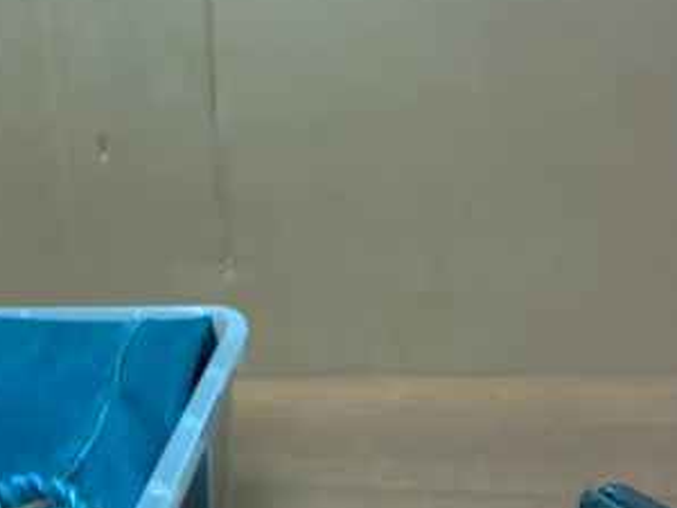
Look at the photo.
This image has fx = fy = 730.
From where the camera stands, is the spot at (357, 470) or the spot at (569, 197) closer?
The spot at (357, 470)
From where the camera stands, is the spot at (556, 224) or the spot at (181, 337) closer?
The spot at (181, 337)
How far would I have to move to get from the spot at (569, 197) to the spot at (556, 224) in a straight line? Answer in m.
0.024 m
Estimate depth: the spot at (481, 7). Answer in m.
0.587 m
